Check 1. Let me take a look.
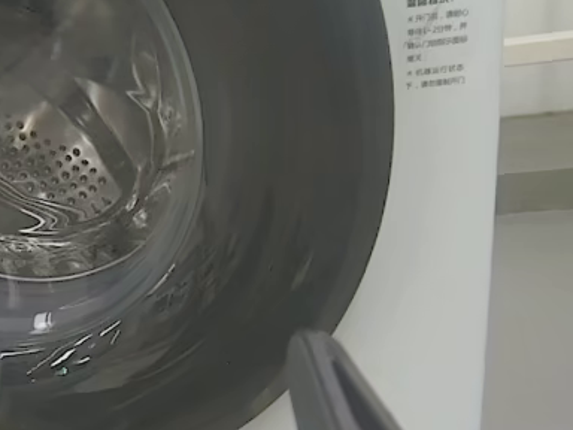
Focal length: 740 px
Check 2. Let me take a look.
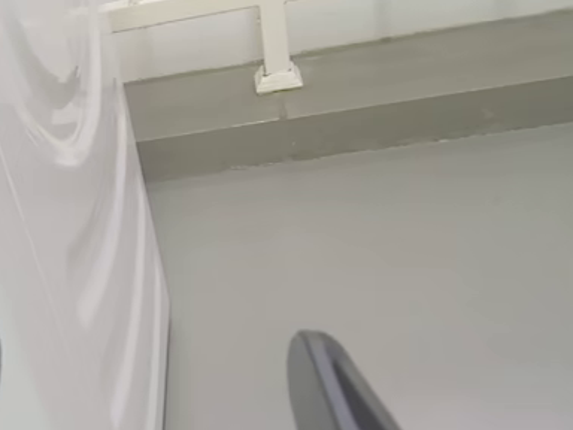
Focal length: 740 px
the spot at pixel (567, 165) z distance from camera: 111 centimeters
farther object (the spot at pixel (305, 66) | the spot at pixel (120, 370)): the spot at pixel (305, 66)
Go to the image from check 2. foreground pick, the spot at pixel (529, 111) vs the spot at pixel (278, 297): the spot at pixel (278, 297)
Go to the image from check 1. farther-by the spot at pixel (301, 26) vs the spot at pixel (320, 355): 26 centimeters
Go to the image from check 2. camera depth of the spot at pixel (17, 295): 33 centimeters
